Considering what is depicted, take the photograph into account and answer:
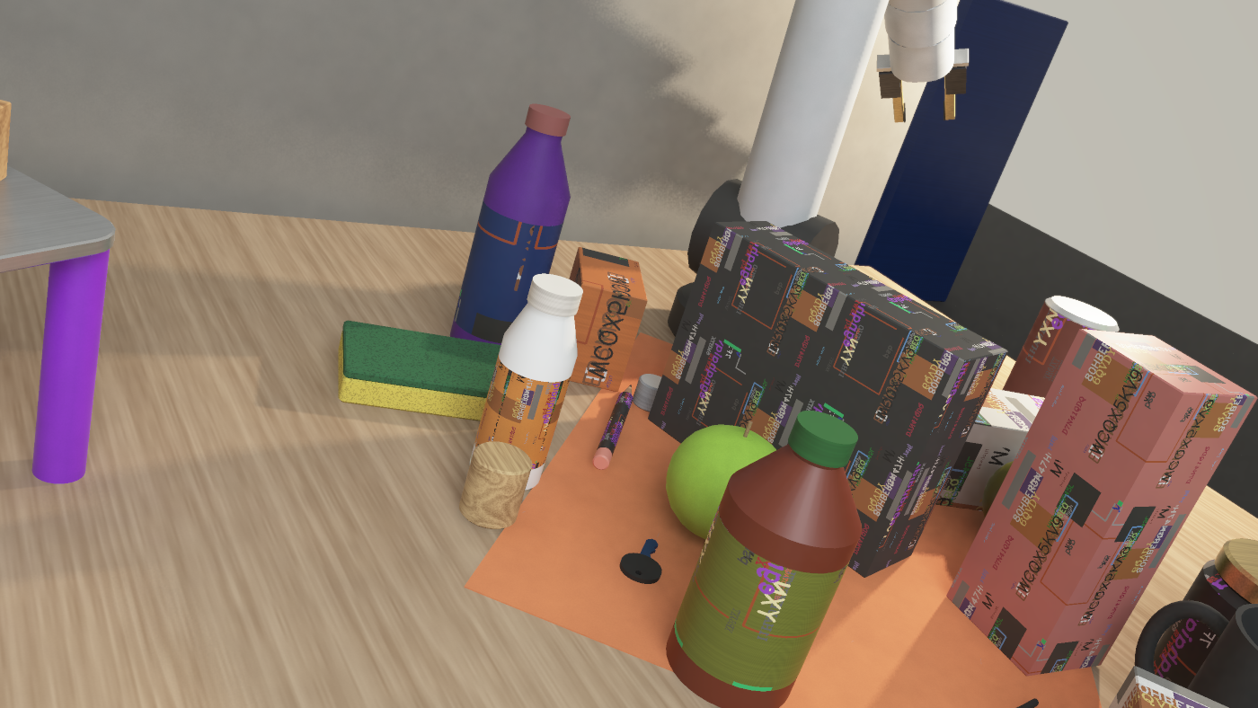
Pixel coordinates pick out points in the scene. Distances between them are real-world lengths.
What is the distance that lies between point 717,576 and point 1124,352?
26.6 cm

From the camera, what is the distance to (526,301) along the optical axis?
31.71 inches

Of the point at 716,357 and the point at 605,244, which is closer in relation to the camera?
the point at 716,357

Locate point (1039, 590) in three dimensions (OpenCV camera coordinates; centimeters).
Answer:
(23.8, 13.8, 63.9)

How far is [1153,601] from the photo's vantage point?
0.779 meters

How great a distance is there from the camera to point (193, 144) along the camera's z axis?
0.924m

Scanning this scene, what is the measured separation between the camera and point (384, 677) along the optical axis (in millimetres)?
495

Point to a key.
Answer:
(642, 564)

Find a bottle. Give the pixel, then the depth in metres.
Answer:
(768, 570), 0.510 metres

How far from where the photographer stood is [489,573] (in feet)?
1.917

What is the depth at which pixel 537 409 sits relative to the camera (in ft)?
2.106

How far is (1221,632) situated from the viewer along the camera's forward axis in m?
0.590

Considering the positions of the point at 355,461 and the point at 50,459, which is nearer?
the point at 50,459

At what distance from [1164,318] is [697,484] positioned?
476.1 centimetres

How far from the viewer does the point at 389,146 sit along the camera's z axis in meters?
1.012

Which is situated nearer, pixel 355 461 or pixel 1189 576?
pixel 355 461

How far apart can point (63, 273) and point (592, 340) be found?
0.385 meters

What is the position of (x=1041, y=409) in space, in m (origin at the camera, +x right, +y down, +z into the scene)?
(0.242, 0.032, 0.644)

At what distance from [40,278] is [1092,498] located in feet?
2.209
